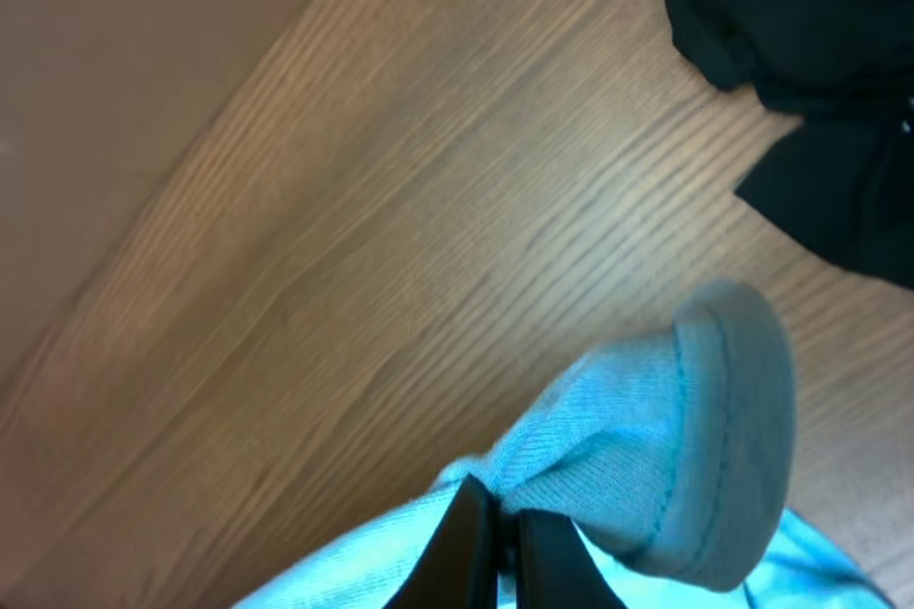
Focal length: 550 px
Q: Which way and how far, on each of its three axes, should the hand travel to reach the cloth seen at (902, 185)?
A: 21.6 cm right, 0.6 cm up, 22.7 cm forward
